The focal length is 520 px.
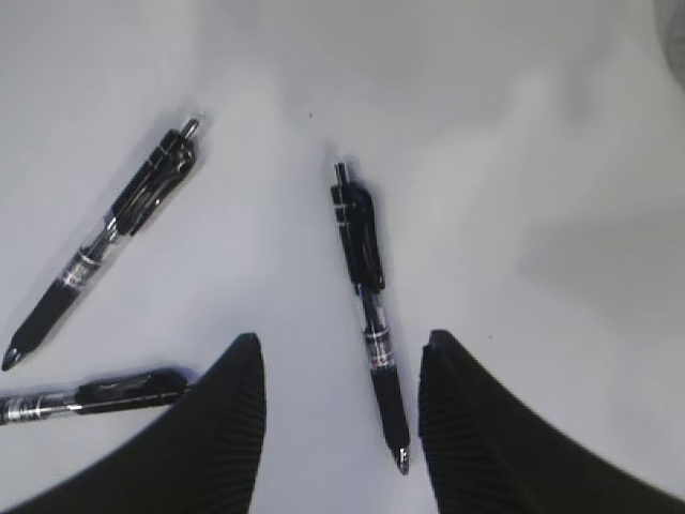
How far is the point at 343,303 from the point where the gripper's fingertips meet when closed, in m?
0.107

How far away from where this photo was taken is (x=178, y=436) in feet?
0.250

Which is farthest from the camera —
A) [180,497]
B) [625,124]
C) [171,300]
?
[171,300]

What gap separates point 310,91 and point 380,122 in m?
0.030

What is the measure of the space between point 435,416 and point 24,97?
0.684 ft

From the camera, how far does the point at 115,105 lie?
8.48 inches

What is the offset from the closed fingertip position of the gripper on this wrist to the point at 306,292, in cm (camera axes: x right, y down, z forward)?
(-1.5, -0.1, 10.7)

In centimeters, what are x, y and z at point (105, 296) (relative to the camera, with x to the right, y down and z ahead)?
(-10.6, 2.6, 23.5)

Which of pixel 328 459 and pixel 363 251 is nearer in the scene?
pixel 363 251

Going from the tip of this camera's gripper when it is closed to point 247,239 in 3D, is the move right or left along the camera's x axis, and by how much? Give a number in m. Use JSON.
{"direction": "left", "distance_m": 0.040}

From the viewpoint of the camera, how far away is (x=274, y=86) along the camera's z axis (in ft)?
0.689

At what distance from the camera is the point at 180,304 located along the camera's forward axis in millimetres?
234

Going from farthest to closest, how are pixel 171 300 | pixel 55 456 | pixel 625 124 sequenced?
pixel 55 456 > pixel 171 300 > pixel 625 124

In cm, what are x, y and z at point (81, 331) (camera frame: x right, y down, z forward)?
(-11.9, 4.3, 24.0)

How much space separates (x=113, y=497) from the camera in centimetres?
6.1

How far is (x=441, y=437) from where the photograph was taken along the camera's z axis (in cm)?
10.0

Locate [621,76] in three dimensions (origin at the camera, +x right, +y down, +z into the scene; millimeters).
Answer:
(105, -61, 201)

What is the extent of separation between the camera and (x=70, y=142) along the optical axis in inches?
8.66

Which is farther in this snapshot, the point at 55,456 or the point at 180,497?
the point at 55,456

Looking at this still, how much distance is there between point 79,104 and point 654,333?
257 millimetres

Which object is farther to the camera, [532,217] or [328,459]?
[328,459]

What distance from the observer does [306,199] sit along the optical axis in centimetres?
21.9

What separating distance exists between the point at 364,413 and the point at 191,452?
7.02 inches

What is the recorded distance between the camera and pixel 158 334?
0.238 meters

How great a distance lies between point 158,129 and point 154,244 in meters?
0.049

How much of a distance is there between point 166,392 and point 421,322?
11.7 centimetres

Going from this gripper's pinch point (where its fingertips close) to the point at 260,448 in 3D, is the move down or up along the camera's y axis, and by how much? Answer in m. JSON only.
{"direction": "down", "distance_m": 0.019}
